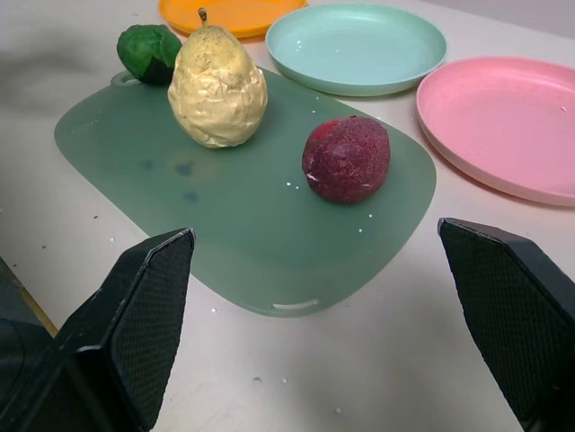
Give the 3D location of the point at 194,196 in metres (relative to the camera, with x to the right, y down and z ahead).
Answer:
(-0.065, -0.014, 0.260)

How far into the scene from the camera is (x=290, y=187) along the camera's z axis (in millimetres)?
264

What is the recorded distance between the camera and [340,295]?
207 mm

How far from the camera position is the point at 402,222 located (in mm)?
242

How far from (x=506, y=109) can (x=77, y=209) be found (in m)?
0.373

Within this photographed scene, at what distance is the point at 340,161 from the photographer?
221 millimetres

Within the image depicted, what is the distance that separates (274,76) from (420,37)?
17.1 centimetres

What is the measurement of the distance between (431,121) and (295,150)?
0.123 metres

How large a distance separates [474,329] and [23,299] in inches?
9.47

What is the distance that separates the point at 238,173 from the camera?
10.81 inches

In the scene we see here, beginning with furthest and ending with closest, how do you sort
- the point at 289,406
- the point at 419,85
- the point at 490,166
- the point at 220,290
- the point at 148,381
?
the point at 419,85 → the point at 490,166 → the point at 220,290 → the point at 289,406 → the point at 148,381

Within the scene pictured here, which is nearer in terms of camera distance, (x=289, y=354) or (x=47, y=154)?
(x=289, y=354)

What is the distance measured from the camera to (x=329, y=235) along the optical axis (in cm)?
23.5

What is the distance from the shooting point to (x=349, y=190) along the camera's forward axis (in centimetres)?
23.1

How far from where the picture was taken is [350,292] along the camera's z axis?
0.209 meters

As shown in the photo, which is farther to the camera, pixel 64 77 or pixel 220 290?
pixel 64 77

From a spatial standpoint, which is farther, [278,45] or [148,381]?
[278,45]

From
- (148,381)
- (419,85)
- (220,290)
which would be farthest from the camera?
(419,85)

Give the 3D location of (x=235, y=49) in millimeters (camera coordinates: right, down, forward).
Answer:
(-33, -116, 246)

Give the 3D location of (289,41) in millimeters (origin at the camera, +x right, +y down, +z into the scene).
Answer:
(8, -204, 414)

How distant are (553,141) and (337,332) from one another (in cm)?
25.2

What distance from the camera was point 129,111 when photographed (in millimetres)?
331

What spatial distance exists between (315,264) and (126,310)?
6.57 inches
